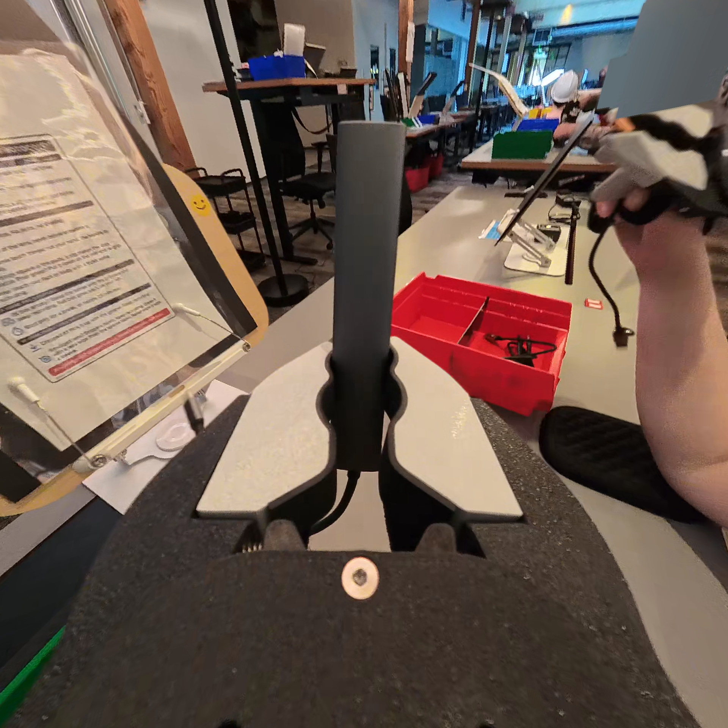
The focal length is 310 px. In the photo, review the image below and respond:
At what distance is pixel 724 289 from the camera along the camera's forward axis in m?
2.04

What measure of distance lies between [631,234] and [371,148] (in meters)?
0.36

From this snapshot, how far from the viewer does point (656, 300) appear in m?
0.34

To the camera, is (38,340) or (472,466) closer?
(472,466)

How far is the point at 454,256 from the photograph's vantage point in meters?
1.02

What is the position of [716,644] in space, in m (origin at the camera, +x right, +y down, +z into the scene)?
(0.317, 0.251, 0.274)

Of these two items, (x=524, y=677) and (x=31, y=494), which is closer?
(x=524, y=677)

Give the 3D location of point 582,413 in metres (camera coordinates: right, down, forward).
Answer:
(0.324, 0.073, 0.453)

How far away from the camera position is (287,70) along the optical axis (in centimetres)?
182.6

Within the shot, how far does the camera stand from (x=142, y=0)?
3.38m

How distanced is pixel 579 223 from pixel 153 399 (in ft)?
4.92

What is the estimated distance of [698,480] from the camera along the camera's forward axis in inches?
13.18

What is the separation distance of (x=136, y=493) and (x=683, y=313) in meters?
0.69

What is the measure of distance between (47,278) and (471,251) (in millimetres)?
1059

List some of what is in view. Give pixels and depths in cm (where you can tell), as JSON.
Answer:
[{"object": "dark grey hub", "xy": [368, 252], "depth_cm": 10.0}, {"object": "grey table", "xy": [441, 236], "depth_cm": 117.3}, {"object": "black cable", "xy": [593, 262]}, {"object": "red divided bin", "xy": [488, 342], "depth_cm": 61.2}, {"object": "white stand", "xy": [532, 244]}]

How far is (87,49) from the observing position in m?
3.02

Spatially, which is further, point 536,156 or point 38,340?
point 536,156

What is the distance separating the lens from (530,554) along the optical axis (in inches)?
2.23
